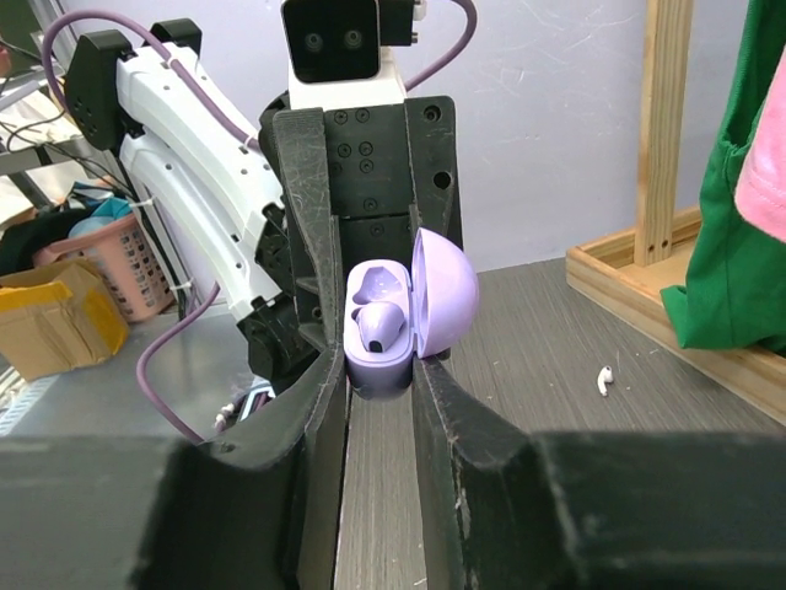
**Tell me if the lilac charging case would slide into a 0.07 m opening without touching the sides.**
yes

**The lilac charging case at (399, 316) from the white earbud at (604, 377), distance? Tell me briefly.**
Just about 0.415 m.

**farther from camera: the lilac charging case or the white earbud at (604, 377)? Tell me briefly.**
The white earbud lies farther out.

